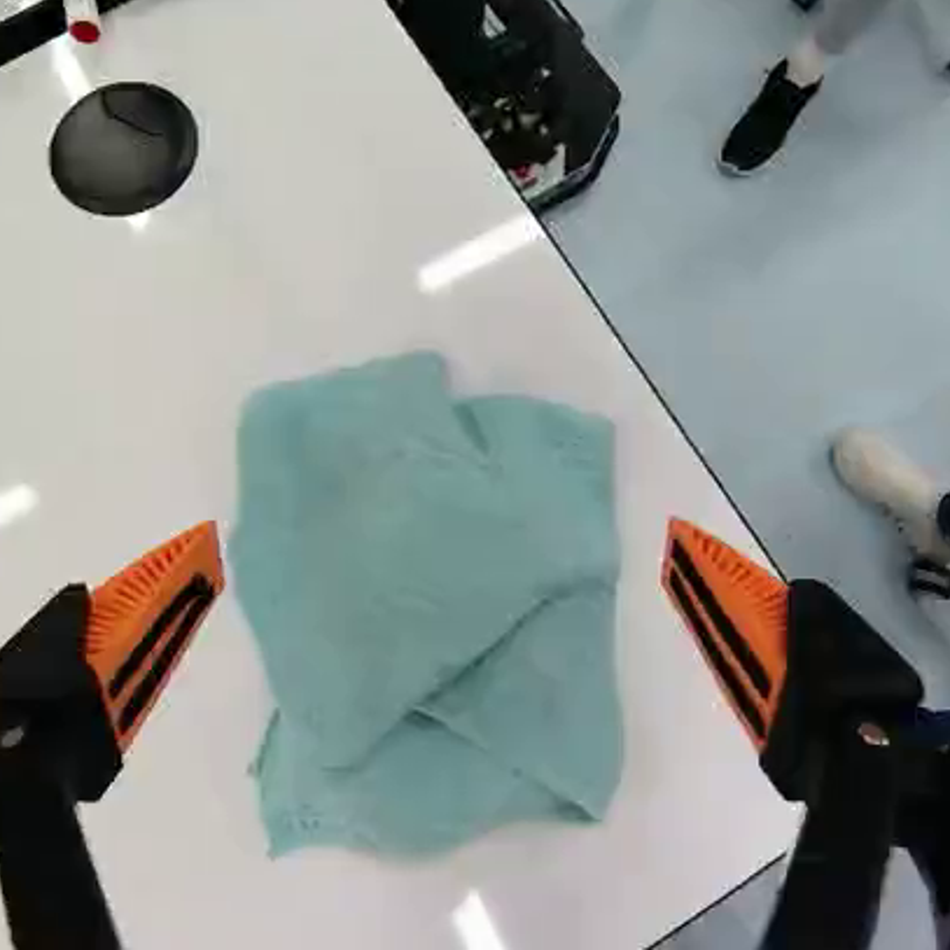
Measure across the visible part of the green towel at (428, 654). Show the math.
Physical span ~ 22.3 cm
Endpoints: (414, 356), (438, 850)
Apparent span = sqrt((438 - 414)**2 + (850 - 356)**2) = 495 px
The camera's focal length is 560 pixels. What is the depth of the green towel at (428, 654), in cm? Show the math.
Distance = focal length * physical span / apparent span = 560 * 22.3 / 495 = 25.2 cm
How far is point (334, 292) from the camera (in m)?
0.319
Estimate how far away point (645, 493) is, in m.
0.294
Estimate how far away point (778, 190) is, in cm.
119.4
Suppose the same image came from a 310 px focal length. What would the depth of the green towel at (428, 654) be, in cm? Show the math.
Distance = focal length * physical span / apparent span = 310 * 22.3 / 495 = 14.0 cm
